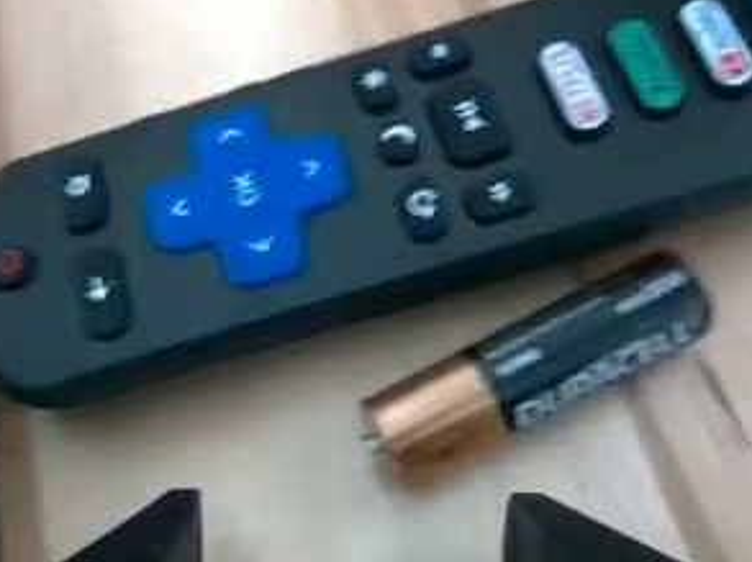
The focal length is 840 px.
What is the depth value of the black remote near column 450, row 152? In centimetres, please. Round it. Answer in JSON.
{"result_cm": 11}
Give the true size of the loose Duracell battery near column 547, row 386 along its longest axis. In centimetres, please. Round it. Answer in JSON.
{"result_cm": 5}
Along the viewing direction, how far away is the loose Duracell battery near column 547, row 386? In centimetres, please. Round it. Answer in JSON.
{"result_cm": 11}
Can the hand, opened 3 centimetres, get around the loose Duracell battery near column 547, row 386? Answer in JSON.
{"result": true}
